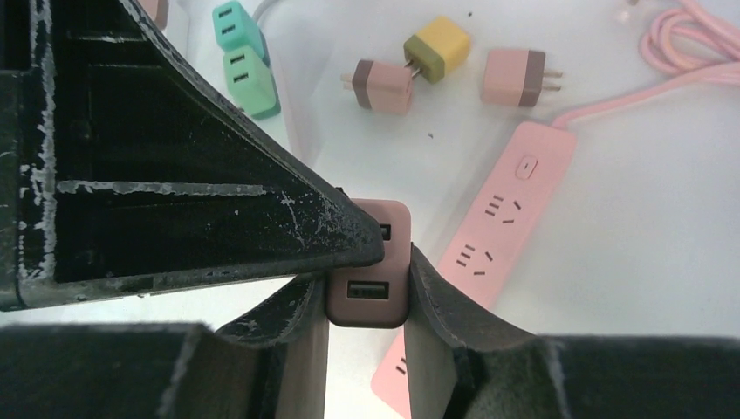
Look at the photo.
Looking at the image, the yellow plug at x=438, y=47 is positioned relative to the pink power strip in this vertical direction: up.
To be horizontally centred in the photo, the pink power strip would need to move left.
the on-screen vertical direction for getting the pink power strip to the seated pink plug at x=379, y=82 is up
